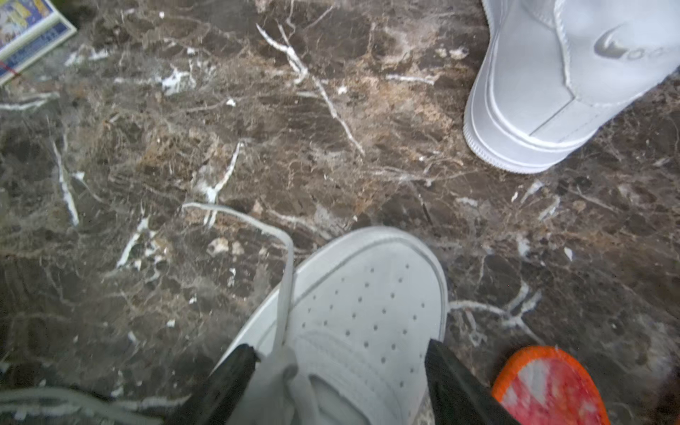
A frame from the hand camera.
Q1. Tell me the distance between the camera and point (526, 294). In inches, please. Round it. Leave out the unit.
A1. 6

Q2. How far does the camera sit from point (529, 176)? In inches, please. Round it. Leave out the unit.
A2. 7

Q3. How far back from the lens is point (462, 20)? In inches, please. Round it. Leave out the unit.
A3. 9

Q4. If you measured straight from point (120, 49) to point (499, 270) with a ruler, what would you get? In inches, please. Round it. Leave out the unit.
A4. 15

Q5. depth of point (499, 270)
In inches, please. Round it. Leave out the unit.
A5. 7

Q6. Which one is more distant from the lens: point (279, 165) or point (120, 49)?
A6. point (120, 49)

Q7. Please report the distance between the lens and point (256, 398). In inches, please. Round it. Leave out the unit.
A7. 3

